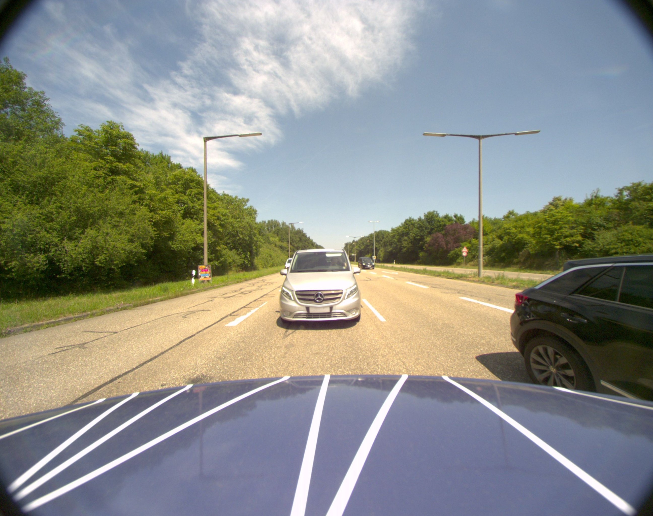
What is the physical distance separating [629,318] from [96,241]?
14.1m

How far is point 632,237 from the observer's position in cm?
1903

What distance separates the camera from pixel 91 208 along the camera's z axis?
9962 mm

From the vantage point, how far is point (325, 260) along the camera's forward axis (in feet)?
20.8

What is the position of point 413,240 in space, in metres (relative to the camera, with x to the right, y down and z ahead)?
(21.49, -5.08, 57.39)

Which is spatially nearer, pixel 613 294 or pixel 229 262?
pixel 613 294

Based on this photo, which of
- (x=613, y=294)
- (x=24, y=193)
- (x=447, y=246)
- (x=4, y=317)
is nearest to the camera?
(x=613, y=294)

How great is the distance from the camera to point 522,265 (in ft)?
92.0

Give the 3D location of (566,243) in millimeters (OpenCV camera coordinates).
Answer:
(23447, -1692, 22505)

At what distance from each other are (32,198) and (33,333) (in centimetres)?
745

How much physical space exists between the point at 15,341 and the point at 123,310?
2551 mm

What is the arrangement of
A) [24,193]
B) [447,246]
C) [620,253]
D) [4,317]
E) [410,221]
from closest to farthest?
[4,317] → [24,193] → [620,253] → [447,246] → [410,221]

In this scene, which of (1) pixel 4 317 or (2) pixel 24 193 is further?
(2) pixel 24 193

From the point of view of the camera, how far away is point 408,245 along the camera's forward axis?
62.0 meters

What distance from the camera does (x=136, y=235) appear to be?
37.0ft

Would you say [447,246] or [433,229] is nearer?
[447,246]

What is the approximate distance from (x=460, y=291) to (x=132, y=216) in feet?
56.5

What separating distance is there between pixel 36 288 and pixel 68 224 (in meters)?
3.99

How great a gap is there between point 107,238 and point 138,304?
193 inches

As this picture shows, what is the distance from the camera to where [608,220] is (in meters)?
22.3

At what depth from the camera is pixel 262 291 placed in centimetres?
1248

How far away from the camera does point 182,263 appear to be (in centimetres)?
1863

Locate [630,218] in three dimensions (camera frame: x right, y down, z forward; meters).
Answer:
(27.20, -3.77, 20.57)
